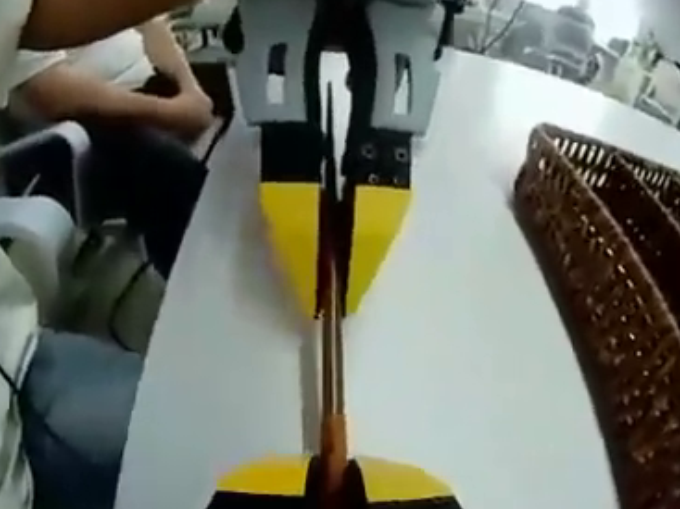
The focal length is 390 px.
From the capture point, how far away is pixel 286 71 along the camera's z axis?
0.450ft

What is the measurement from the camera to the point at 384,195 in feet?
0.473

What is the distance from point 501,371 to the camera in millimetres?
153

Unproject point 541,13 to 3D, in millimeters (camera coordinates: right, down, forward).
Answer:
(1642, -2000, 2443)

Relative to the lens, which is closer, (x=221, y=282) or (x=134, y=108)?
(x=221, y=282)

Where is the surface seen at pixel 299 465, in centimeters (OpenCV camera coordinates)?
(-1.0, 5.4, 8.9)

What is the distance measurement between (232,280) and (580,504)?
0.178m

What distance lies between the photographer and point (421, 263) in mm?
195

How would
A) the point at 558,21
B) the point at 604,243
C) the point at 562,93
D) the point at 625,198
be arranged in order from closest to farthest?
the point at 604,243 → the point at 625,198 → the point at 562,93 → the point at 558,21

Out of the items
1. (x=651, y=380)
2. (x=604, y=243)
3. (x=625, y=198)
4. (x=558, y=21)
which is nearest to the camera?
(x=651, y=380)

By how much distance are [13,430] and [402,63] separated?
38.2 cm

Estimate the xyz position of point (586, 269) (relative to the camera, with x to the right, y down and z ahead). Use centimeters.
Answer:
(13.0, 0.5, 17.7)

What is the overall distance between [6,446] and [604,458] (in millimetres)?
407

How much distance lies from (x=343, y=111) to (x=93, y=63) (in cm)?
60.8

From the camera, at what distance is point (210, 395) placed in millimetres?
127

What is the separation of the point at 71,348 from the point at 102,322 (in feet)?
2.108

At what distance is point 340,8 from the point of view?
0.489ft

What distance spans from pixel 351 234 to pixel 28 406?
1.123 feet

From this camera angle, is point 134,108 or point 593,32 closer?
point 134,108

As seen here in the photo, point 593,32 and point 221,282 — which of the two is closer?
point 221,282

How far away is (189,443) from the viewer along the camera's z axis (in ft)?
0.370

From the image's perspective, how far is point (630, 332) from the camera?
0.454ft

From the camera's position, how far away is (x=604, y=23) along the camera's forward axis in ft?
8.445
